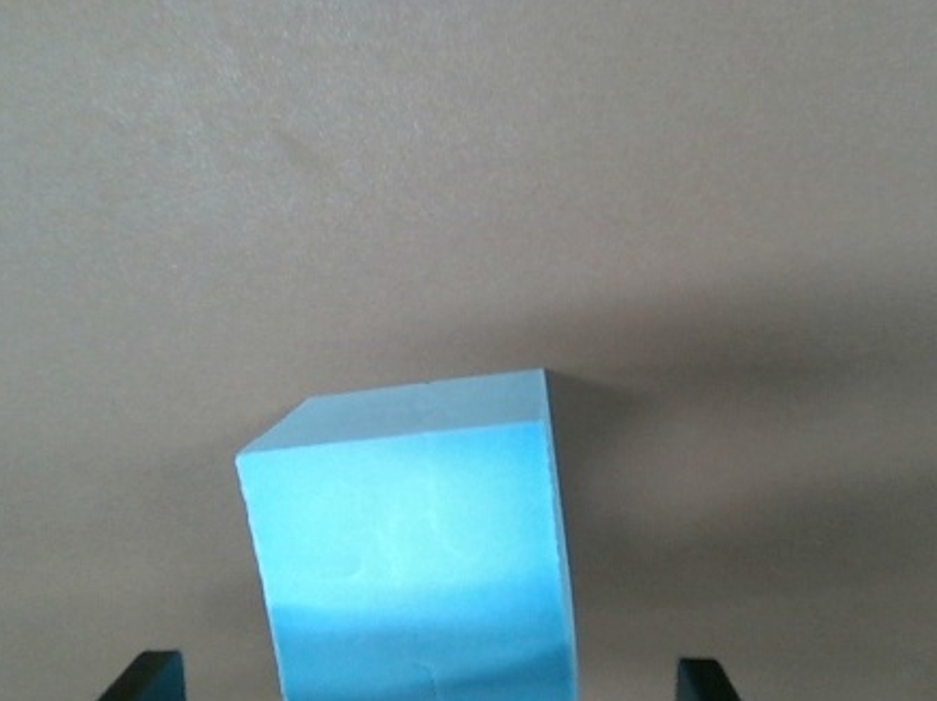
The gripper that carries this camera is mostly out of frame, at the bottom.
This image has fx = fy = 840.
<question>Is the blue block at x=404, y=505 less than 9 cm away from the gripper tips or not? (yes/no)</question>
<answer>yes</answer>
